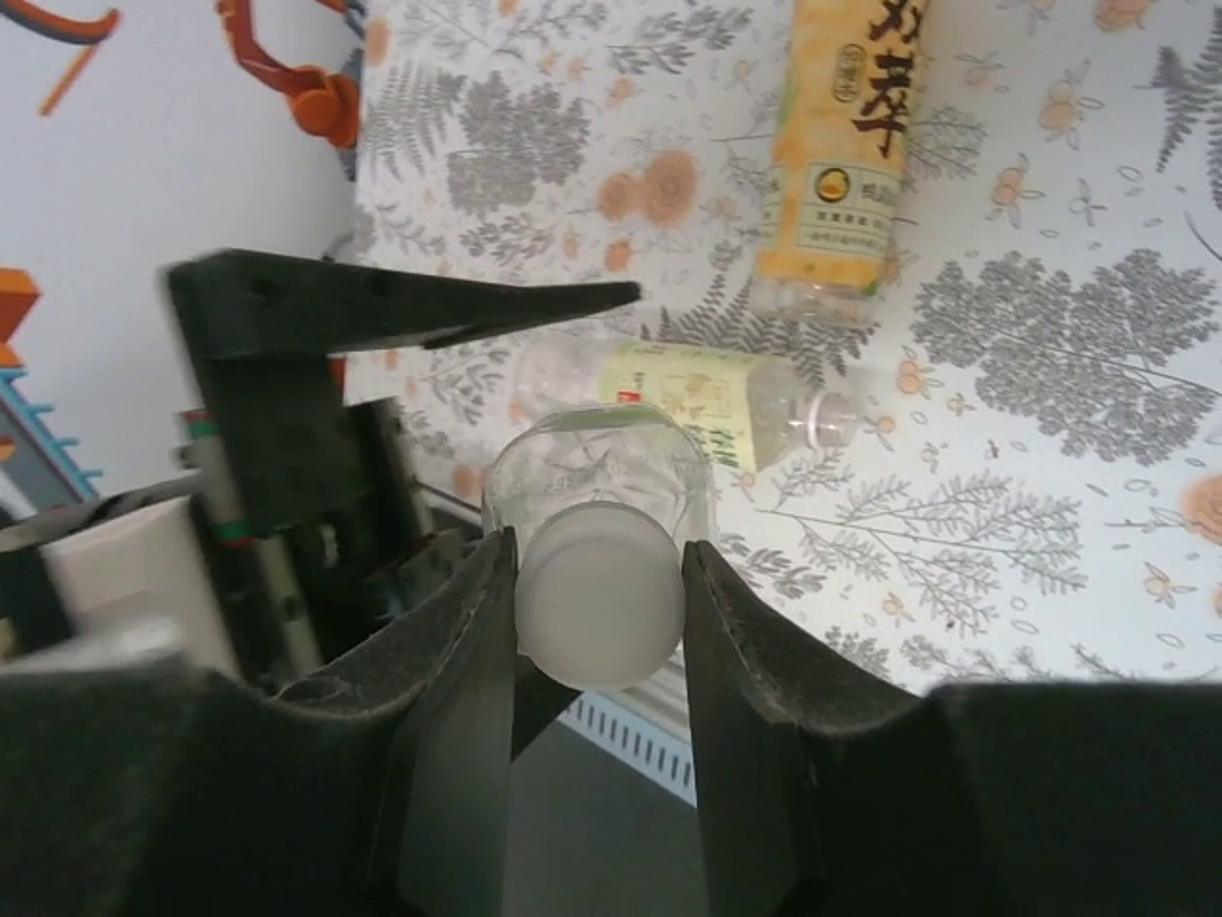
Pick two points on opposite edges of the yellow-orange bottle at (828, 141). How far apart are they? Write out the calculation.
True size ≈ 6.0 cm
Opposite edges: (776, 133), (906, 153)
Apparent size = √((906 − 776)² + (153 − 133)²) = 132 px
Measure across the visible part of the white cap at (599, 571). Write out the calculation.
True size ≈ 3.5 cm
Opposite edges: (599, 503), (599, 690)
Apparent size = 690 − 503 = 187 px
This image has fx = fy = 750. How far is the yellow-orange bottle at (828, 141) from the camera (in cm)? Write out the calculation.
Depth = focal length × true size / apparent size = 750 × 6.0 / 132 = 34.1 cm
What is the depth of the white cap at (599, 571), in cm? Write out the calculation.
Depth = focal length × true size / apparent size = 750 × 3.5 / 187 = 14.0 cm
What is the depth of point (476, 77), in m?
0.576
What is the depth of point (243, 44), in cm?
65.8
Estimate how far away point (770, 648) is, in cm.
8.9
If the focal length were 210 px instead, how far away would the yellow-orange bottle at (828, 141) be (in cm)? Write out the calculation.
Depth = focal length × true size / apparent size = 210 × 6.0 / 132 = 9.5 cm
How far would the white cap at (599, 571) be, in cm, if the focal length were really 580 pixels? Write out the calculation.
Depth = focal length × true size / apparent size = 580 × 3.5 / 187 = 10.9 cm
